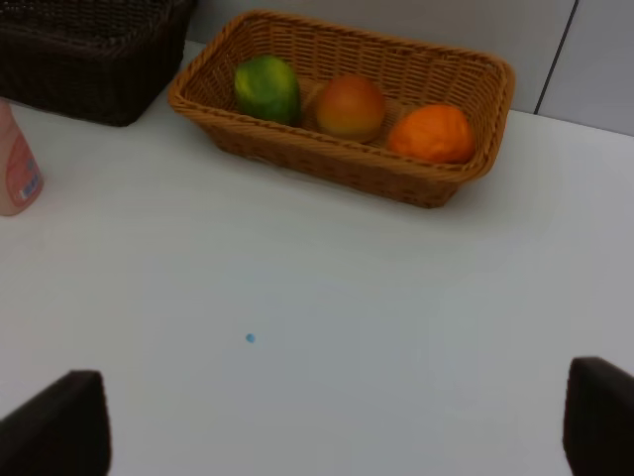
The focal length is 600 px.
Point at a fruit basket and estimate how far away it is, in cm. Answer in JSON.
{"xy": [417, 73], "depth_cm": 59.0}
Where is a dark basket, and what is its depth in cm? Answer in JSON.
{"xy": [93, 59], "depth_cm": 50.7}
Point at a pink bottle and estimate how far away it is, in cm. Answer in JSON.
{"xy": [21, 178], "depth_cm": 48.9}
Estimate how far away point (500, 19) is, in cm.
56.4
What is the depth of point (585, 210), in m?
0.55
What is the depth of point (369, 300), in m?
0.47
